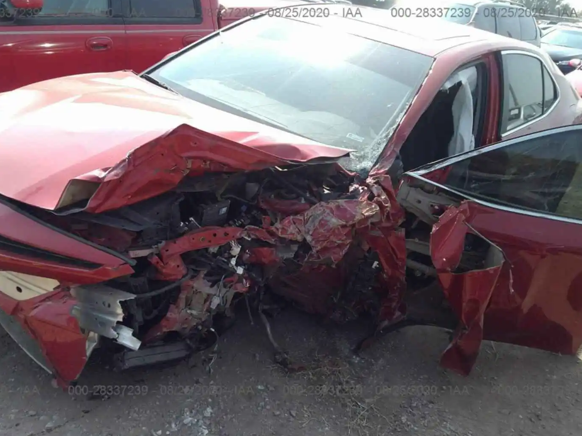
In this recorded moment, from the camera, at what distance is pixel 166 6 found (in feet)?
16.4

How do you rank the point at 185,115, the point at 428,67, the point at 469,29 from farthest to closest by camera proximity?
the point at 469,29 → the point at 428,67 → the point at 185,115

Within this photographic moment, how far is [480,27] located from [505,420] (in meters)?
7.64

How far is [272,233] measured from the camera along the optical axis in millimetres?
2611

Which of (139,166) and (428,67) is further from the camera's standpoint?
(428,67)

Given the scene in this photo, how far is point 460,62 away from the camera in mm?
3441

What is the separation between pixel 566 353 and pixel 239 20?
10.6 feet

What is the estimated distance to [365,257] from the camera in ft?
9.95

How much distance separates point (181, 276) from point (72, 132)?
0.81 m

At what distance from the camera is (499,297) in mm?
3022

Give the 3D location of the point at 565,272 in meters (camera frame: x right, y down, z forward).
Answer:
(1.46, 0.29, 3.03)

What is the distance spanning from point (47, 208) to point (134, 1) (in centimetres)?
323

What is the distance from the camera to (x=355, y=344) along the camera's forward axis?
10.9ft

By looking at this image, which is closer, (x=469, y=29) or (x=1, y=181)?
(x=1, y=181)

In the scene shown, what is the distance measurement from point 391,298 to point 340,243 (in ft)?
2.00

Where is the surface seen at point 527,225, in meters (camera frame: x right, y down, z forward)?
(1.25, 0.04, 3.01)

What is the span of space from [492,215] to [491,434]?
1.14 m

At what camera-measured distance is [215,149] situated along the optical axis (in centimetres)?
238

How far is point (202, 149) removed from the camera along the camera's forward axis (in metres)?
2.35

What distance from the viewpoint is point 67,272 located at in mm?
2171

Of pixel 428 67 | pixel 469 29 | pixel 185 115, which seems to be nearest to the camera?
pixel 185 115

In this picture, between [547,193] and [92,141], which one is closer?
[92,141]

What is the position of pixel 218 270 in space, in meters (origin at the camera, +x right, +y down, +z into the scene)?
(-0.34, 0.24, 2.59)
